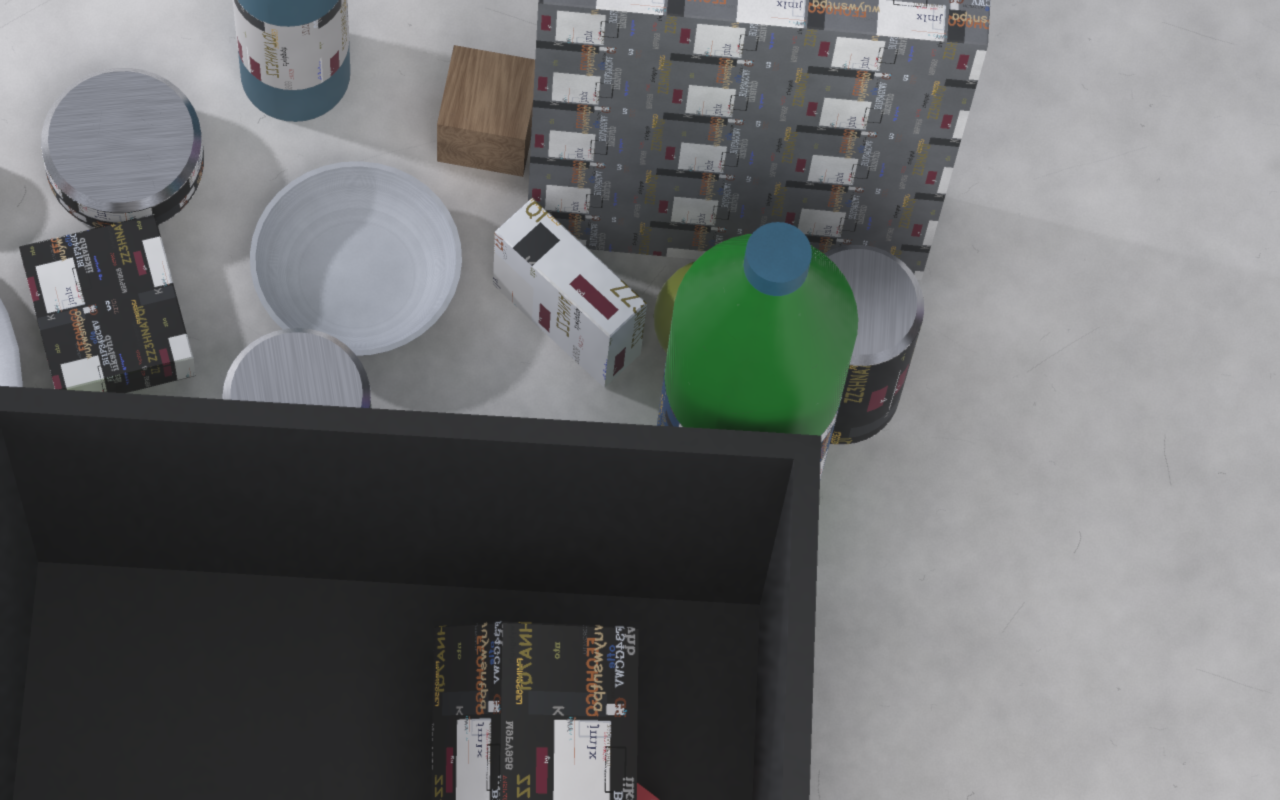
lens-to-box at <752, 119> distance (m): 2.02
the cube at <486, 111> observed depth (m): 2.17
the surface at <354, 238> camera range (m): 2.18
